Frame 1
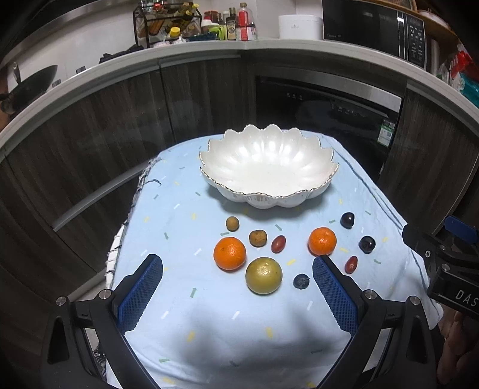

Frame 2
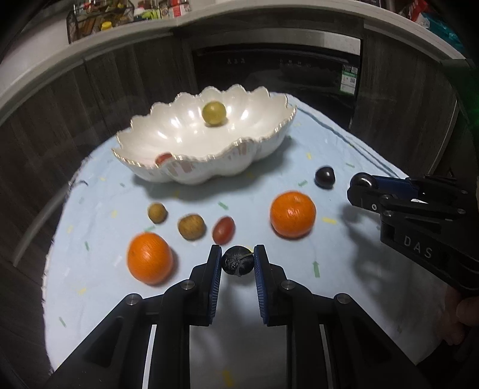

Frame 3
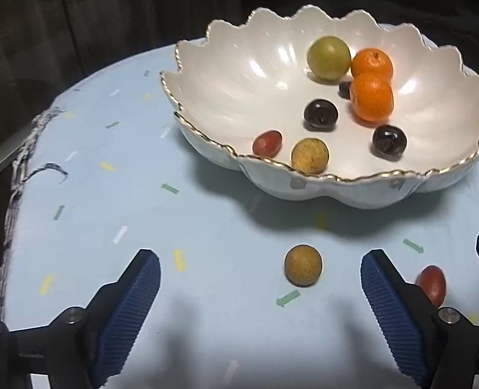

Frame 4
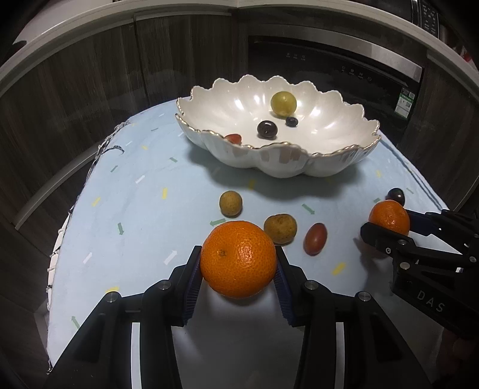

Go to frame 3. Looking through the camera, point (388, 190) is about 146 mm away.
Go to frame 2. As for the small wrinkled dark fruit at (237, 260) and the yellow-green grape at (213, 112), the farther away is the yellow-green grape.
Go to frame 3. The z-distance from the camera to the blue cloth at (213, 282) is 181 mm.
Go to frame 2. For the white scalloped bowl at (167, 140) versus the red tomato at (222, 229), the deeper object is the white scalloped bowl.
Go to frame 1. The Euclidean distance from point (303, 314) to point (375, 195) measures 316 mm.
